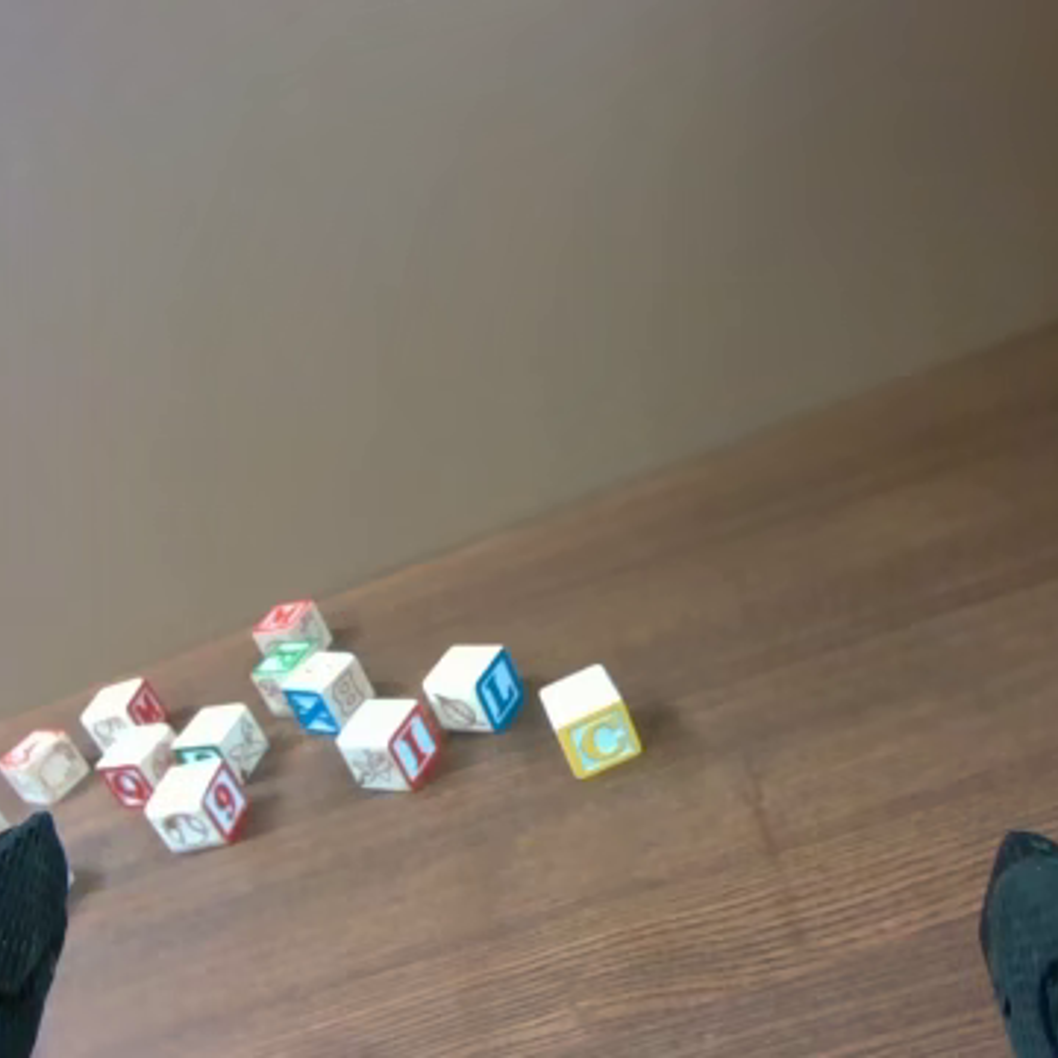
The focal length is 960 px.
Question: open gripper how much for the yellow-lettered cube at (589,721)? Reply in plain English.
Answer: The estimated width of the yellow-lettered cube at (589,721) is 32 mm.

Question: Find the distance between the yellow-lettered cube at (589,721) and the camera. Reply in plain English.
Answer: The scene depth at the yellow-lettered cube at (589,721) is 382 mm.

